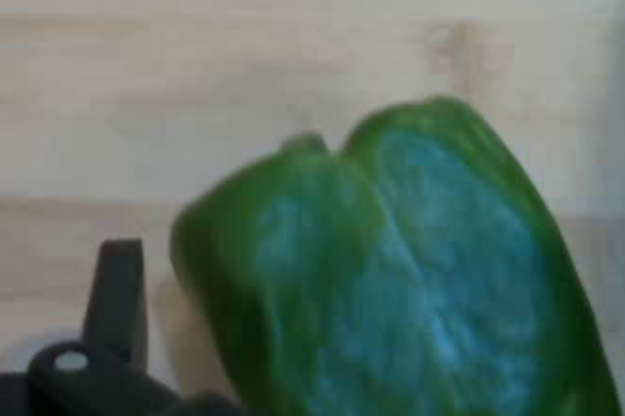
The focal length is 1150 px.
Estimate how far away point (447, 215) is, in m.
0.201
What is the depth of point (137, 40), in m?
0.291
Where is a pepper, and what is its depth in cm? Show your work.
Location: (384, 287)
Endpoints: (226, 368), (568, 257)
Size in pixels = √((568 − 226)² + (368 − 257)²) = 360 px
Actual size ≈ 6.3 cm
Depth = focal length × actual size ÷ size in pixels = 1150 × 6.3 ÷ 360 = 20.1 cm
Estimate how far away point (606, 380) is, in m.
0.197
